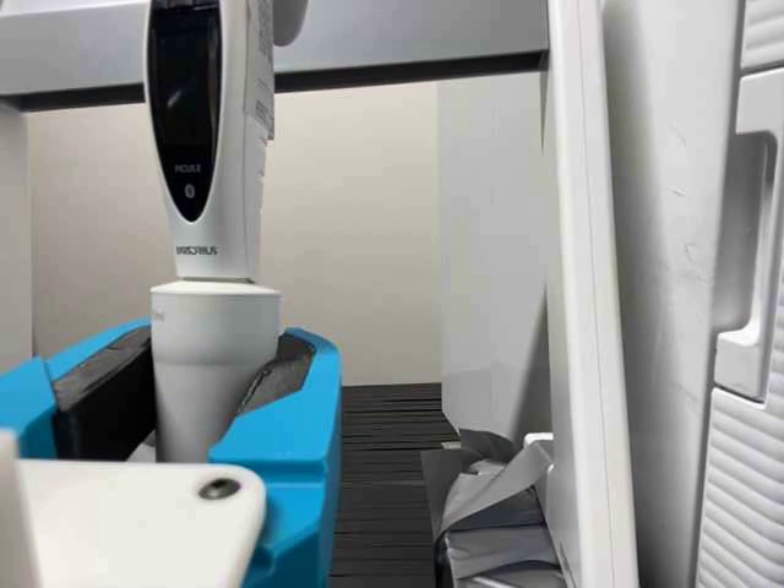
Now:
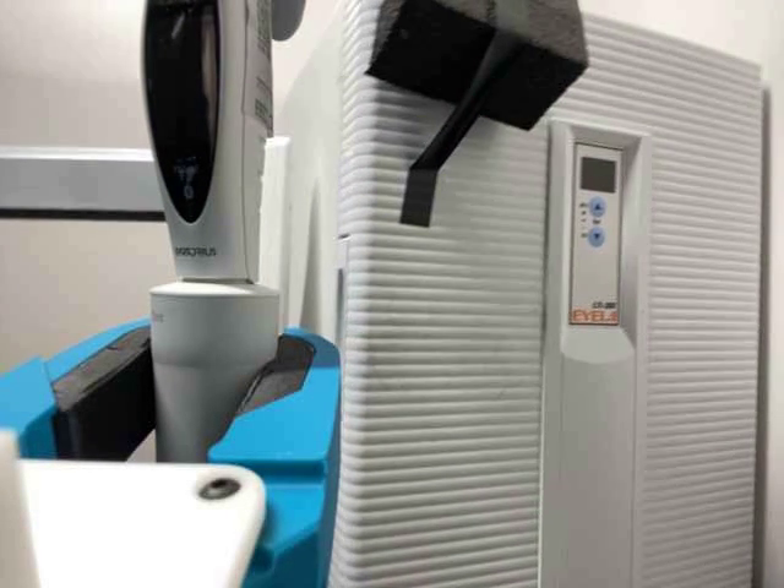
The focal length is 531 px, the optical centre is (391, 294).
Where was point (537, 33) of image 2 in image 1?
out of view
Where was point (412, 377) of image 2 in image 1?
out of view
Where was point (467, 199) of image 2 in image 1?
out of view
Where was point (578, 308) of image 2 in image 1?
out of view
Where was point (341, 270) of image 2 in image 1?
[764, 134]
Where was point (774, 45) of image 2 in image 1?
out of view
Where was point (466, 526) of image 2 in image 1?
out of view
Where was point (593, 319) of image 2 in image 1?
out of view
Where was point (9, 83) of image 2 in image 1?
out of view
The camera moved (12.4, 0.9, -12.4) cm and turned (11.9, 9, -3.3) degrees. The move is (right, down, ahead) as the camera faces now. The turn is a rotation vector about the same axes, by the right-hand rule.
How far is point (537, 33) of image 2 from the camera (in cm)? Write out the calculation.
Match in image 1: out of view, so can't triangulate
Estimated depth ≈ 26.2 cm
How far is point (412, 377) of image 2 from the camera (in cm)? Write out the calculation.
Match in image 1: out of view, so can't triangulate
Estimated depth ≈ 31.0 cm
